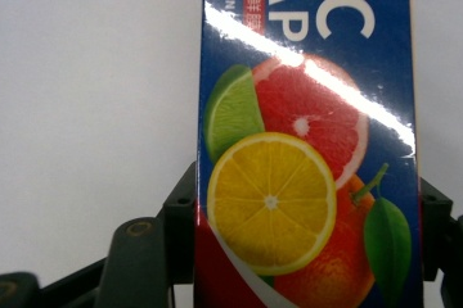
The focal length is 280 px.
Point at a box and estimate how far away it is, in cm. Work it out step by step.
Location: (308, 230)
Edge pixels: (198, 153), (414, 153)
Apparent size = 414 - 198 = 216 px
True size ≈ 4.5 cm
Distance = focal length · true size / apparent size = 280 · 4.5 / 216 = 5.8 cm
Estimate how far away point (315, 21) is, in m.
0.06
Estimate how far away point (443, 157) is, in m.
0.12
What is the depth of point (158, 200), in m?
0.12
